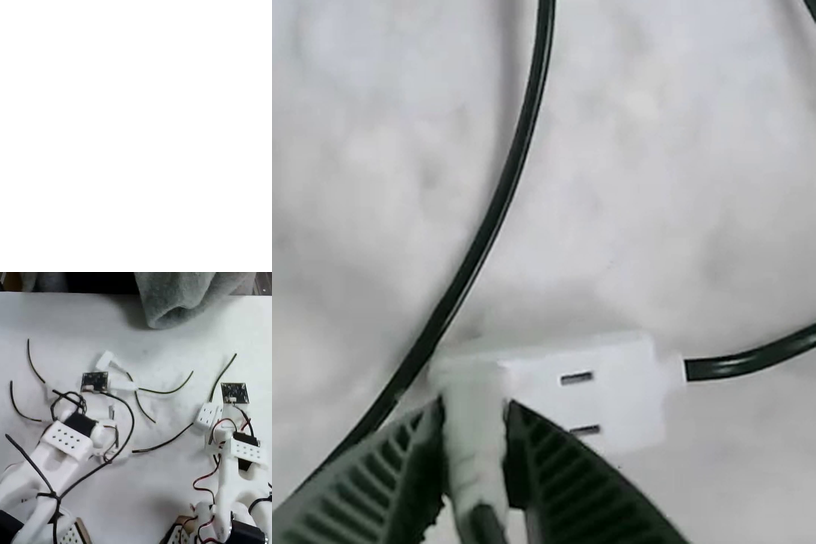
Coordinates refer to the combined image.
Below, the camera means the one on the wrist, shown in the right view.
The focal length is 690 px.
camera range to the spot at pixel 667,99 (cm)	15.1
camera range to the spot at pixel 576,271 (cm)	15.9
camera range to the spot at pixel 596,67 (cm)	14.7
